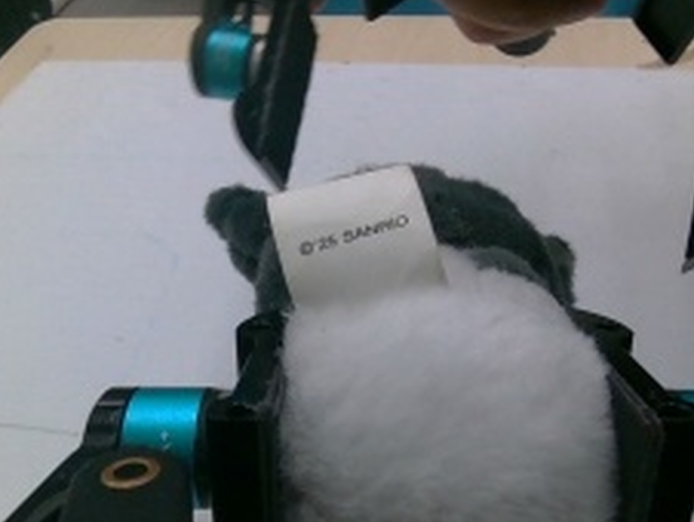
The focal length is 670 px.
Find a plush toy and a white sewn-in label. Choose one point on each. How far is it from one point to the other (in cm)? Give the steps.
Plush toy: pixel (449, 437), depth ~ 7.9 cm
White sewn-in label: pixel (351, 225), depth ~ 9.2 cm
Gap across the image ~ 3.0 cm
Depth gap = 9.2 - 7.9 = 1.3 cm
Total distance = sqrt(gap across the image**2 + depth gap**2) = sqrt(3.0**2 + 1.3**2) = 3.3 cm
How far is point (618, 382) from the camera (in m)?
0.084
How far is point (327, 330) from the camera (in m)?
0.090
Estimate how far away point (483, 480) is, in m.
0.078
